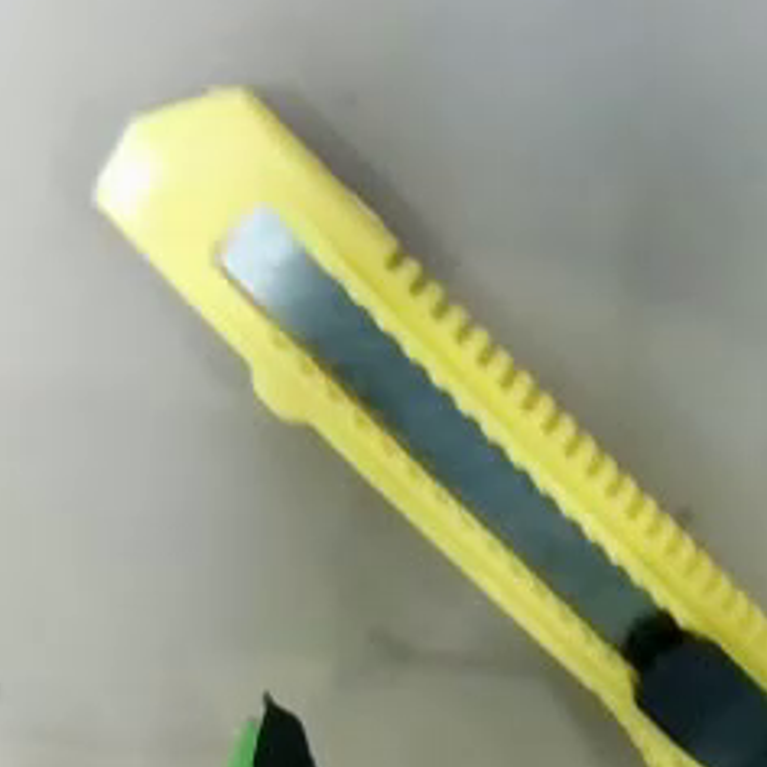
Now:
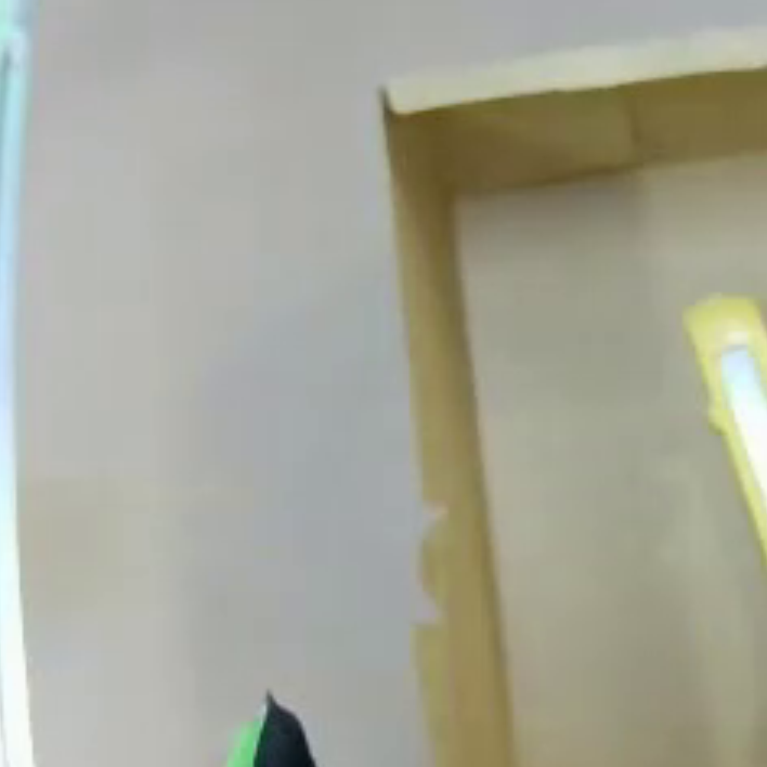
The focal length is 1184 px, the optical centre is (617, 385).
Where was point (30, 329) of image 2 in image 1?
out of view
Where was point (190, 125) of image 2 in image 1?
out of view
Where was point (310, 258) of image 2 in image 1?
out of view
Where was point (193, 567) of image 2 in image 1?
out of view
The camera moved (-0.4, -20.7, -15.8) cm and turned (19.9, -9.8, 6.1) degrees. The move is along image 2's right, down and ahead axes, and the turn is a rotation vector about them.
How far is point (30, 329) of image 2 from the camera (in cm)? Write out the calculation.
Match in image 1: out of view, so can't triangulate
Depth ≈ 31.2 cm
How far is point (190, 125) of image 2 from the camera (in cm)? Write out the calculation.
Match in image 1: out of view, so can't triangulate
Depth ≈ 31.6 cm
